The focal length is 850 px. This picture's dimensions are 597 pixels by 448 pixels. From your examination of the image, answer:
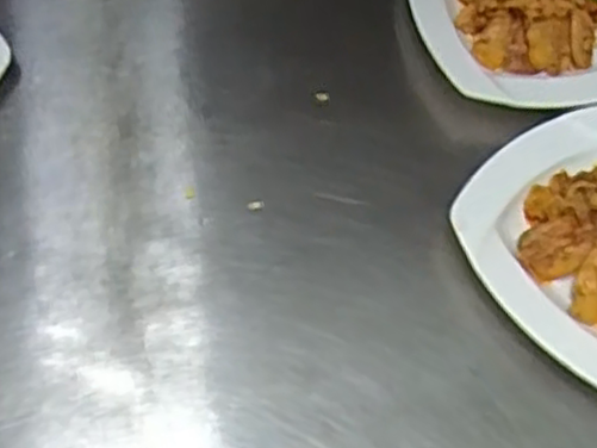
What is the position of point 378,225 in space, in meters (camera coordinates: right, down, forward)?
(0.059, 0.001, 0.621)

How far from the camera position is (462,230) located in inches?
22.77

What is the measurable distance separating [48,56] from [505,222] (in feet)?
1.153

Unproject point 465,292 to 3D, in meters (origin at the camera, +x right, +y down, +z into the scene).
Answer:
(0.118, 0.048, 0.598)

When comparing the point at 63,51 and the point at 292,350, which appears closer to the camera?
the point at 292,350

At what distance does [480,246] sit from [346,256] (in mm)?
95

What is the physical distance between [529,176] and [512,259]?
0.068 m

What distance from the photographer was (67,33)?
630 mm

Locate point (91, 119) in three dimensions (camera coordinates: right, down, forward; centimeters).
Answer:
(-14.7, -7.5, 60.8)

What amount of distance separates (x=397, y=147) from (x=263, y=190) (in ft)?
0.360

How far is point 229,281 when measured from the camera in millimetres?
582

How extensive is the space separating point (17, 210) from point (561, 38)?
16.79 inches

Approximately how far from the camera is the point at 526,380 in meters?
0.566

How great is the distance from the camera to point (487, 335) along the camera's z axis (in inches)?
22.92

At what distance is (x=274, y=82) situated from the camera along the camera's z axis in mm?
648

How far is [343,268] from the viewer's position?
601 millimetres

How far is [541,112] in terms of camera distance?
0.651 meters

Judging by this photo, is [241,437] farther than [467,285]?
No

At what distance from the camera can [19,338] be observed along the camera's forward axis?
0.540 meters

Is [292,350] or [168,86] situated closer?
[292,350]

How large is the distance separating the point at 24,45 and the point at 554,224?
15.81 inches
